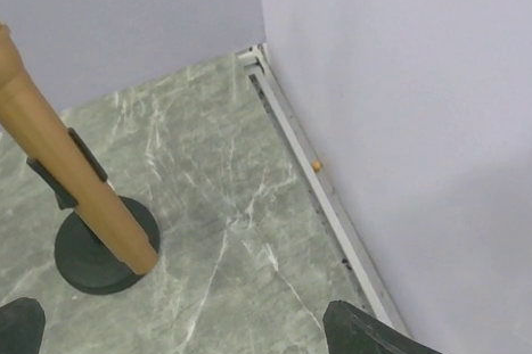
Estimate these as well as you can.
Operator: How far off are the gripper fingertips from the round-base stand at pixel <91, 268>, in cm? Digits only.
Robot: 37.7
